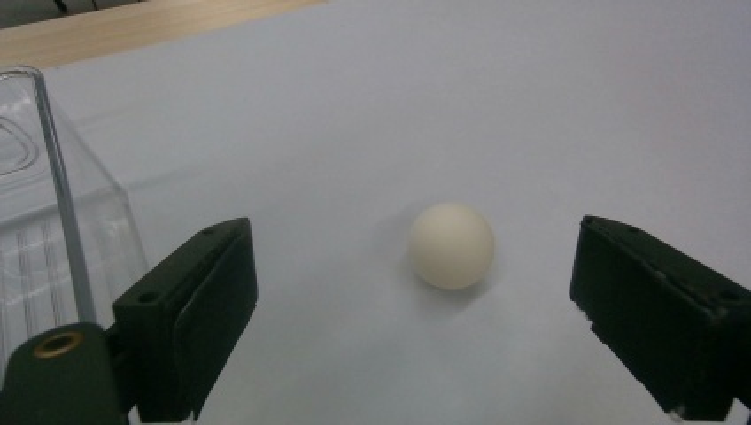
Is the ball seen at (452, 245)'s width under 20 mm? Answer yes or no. no
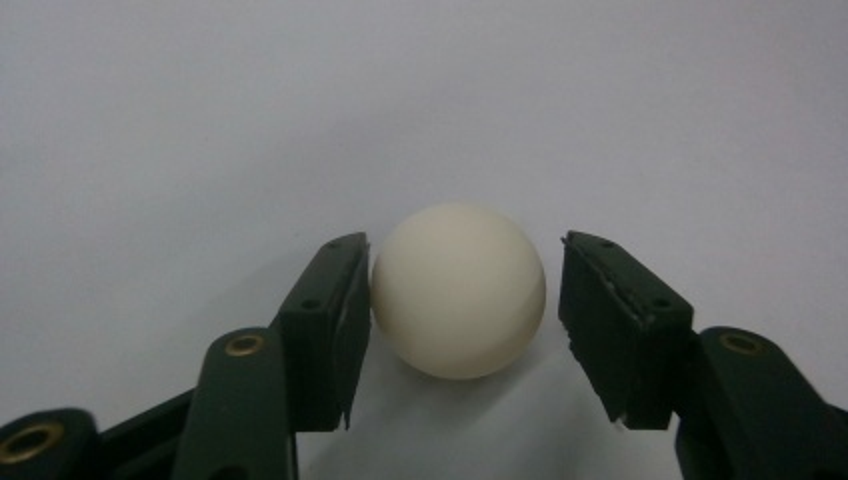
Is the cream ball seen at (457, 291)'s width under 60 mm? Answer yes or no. yes
